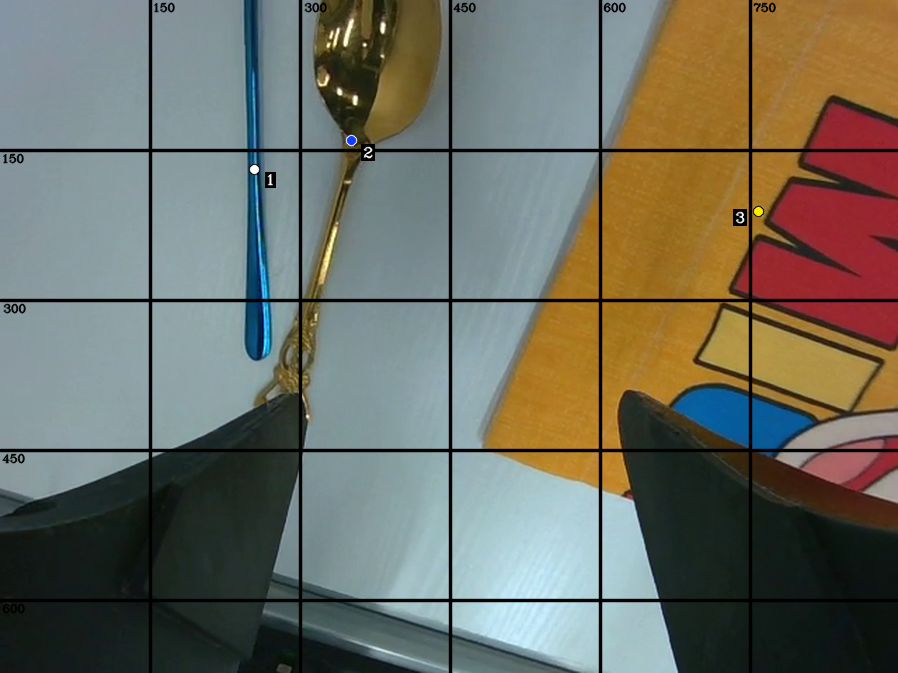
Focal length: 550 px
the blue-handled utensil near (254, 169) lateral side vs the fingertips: Left.
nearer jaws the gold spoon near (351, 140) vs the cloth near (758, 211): The gold spoon.
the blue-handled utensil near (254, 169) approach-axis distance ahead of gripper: 10.2 cm.
